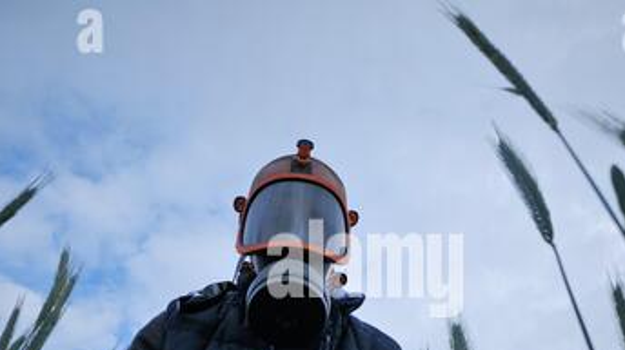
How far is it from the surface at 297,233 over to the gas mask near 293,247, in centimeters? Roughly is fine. approx 4 centimeters
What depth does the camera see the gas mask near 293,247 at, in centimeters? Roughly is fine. I'd estimate 131 centimeters.
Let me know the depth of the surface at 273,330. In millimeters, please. That's 1317 millimeters.
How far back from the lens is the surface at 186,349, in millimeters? It's 1326 millimeters away.
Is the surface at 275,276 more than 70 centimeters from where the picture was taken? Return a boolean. true
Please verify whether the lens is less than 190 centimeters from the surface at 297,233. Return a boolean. true
